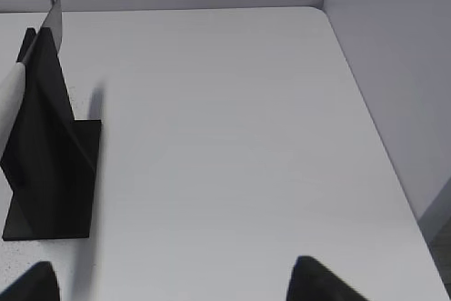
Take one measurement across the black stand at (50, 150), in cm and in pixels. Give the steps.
Actual size ≈ 16.9 cm
Endpoints: (40, 239), (60, 67)
Size in pixels = √((60 − 40)² + (239 − 67)²) = 173 px
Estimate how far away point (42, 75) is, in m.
0.371
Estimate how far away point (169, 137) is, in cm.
47.9
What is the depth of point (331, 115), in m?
0.496
